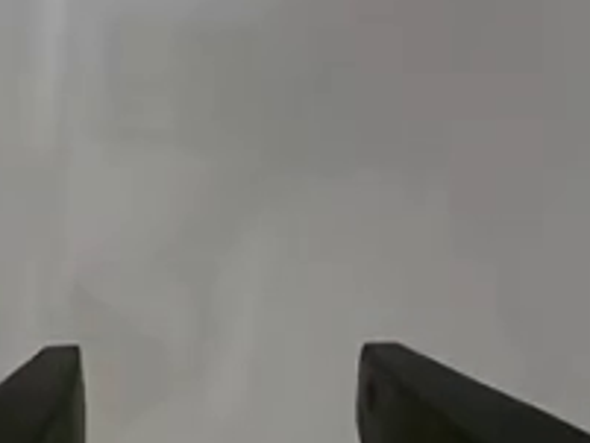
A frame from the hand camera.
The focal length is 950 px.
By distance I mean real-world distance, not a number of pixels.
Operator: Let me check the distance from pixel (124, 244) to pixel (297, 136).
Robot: Roughly 4.6 cm.
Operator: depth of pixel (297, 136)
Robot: Roughly 20.6 cm.
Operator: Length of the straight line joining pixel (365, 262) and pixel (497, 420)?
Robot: Roughly 12.6 cm.
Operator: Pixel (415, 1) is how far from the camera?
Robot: Roughly 19.8 cm.
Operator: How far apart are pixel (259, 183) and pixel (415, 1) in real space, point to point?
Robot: Roughly 4.9 cm.
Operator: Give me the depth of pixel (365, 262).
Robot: Roughly 21.3 cm.
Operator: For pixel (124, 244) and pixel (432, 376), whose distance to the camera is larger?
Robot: Pixel (124, 244).
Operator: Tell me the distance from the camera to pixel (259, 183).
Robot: Roughly 20.8 cm.
